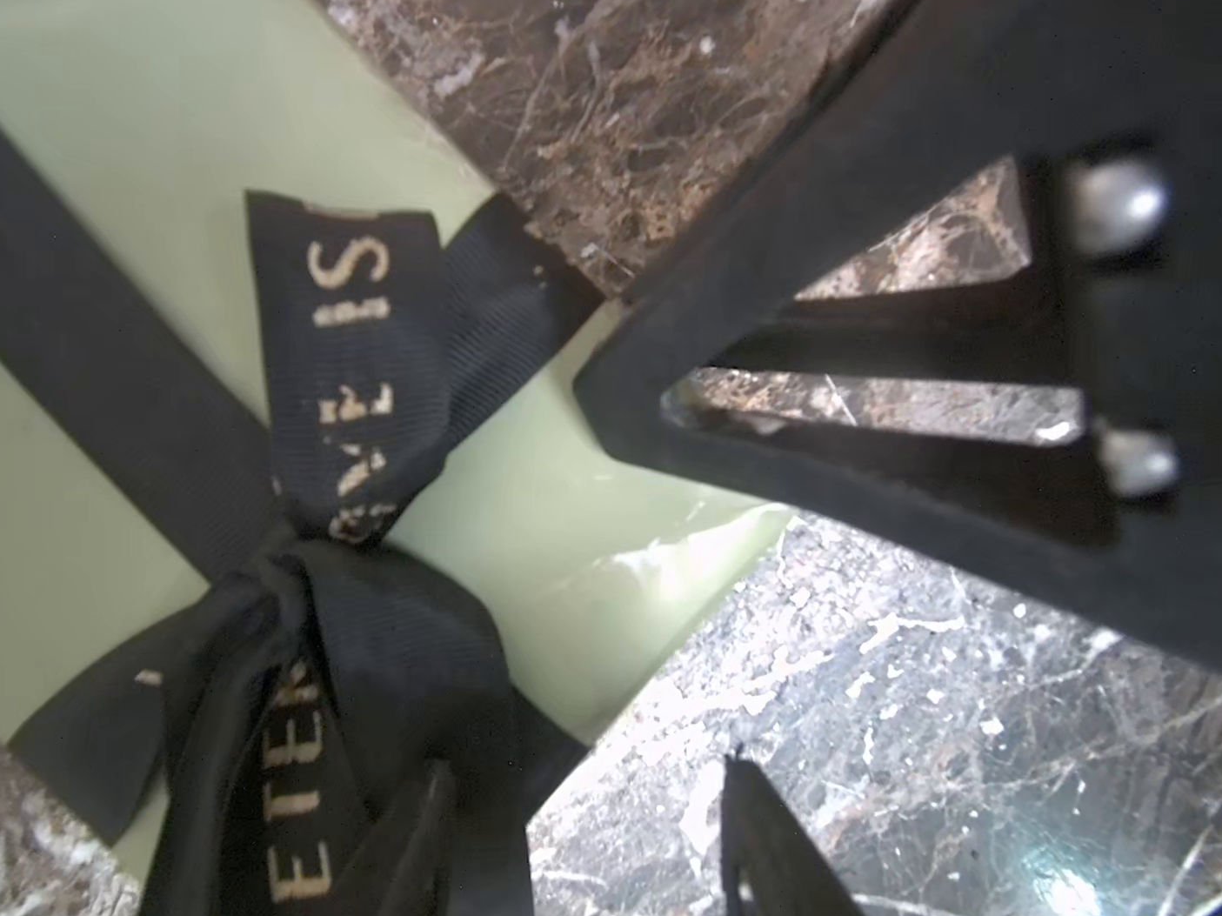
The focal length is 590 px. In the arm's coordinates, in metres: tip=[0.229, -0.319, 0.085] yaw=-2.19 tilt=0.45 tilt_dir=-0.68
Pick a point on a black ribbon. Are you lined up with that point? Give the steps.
Black ribbon: at (27, 243)
Where the gripper would land: (583, 781)
Offset right in the image ≈ -0.092 m
Offset up in the image ≈ 0.086 m
Image right, in the arm's axes = (cos(yaw), sin(yaw)) = (cos(-2.19), sin(-2.19)) = (-0.580, -0.814)
Image up, in the arm's axes = (-sin(yaw), cos(yaw)) = (0.814, -0.580)
Move = offset right × image right + offset up × image up = -0.092 × (-0.580, -0.814) + 0.086 × (0.814, -0.580) = (0.123, 0.025) m
Goal = tip + move = (0.229, -0.319) + (0.123, 0.025) = (0.352, -0.294) m
Distance to move = √(0.123² + 0.025²) = 0.126 m
Lined up (within 0.02 m)? 0.126 ≥ 0.02, so no
